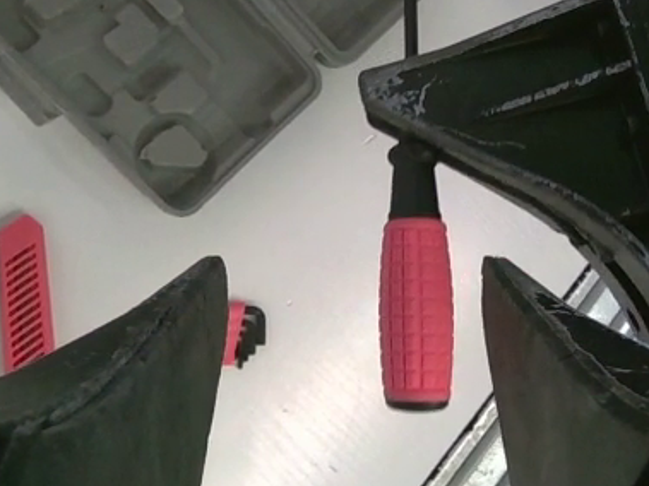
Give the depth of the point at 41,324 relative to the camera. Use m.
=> Approximately 0.348 m.
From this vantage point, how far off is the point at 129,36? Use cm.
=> It's 35.7 cm away.
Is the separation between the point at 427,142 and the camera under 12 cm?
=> No.
